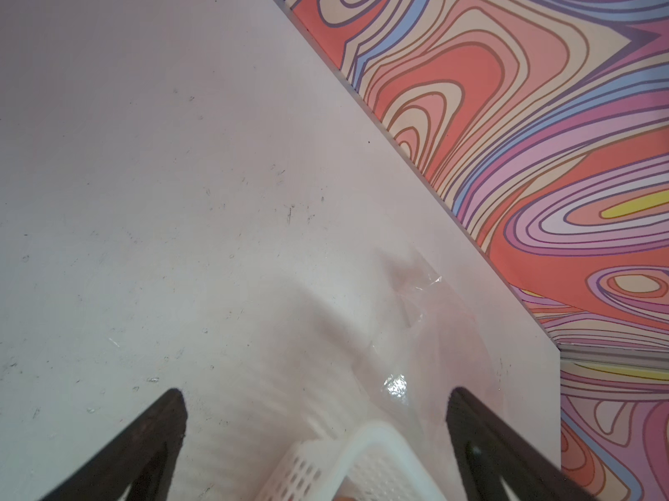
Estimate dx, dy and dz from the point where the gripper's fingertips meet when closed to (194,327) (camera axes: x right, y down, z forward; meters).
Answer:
(-0.111, 0.011, 0.133)

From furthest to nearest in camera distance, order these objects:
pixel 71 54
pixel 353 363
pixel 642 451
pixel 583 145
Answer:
pixel 642 451, pixel 583 145, pixel 353 363, pixel 71 54

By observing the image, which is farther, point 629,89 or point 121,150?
point 629,89

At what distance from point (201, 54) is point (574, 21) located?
39.3 cm

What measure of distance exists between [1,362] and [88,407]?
5.5 cm

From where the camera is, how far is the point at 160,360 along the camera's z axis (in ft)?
0.688

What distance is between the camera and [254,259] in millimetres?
270

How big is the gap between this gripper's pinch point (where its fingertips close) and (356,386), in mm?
251

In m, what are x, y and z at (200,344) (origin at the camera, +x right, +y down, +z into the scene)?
(-0.113, 0.074, 0.229)

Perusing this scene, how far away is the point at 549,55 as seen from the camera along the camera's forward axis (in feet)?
1.115

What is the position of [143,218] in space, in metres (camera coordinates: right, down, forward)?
(-0.155, -0.024, 0.217)

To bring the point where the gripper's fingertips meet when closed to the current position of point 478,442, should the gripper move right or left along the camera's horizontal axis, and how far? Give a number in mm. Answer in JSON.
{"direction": "right", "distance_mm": 47}

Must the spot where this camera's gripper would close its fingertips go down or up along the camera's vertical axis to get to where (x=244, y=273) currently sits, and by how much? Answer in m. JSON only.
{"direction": "up", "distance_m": 0.029}

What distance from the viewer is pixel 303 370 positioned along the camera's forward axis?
28.6 centimetres

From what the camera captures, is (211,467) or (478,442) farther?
(211,467)

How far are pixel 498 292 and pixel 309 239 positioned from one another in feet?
1.536

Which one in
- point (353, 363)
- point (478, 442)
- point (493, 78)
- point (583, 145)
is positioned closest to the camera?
point (478, 442)

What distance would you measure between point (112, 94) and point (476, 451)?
0.311m

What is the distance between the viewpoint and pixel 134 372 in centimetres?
19.9

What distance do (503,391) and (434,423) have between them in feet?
0.730

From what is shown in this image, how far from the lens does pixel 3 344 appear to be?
160 mm

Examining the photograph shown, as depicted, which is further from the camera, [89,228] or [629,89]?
[629,89]

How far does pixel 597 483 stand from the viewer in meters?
0.649

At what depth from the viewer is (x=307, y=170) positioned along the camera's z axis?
331 mm

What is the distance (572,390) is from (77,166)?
105.3cm

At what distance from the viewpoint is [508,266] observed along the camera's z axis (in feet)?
2.101

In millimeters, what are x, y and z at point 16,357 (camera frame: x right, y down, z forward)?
(-198, 62, 162)
